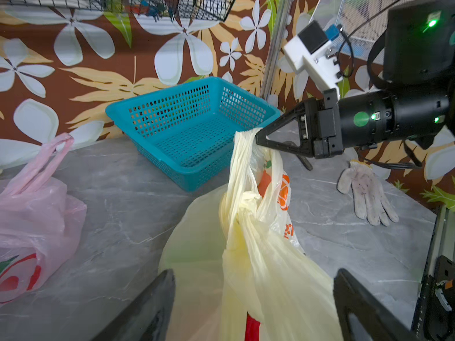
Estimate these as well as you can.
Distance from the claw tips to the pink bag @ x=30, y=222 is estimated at 31 cm.
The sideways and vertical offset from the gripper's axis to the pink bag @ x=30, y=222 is 28 cm left and 7 cm down.
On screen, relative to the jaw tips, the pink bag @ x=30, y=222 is higher.
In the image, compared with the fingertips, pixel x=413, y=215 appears higher.
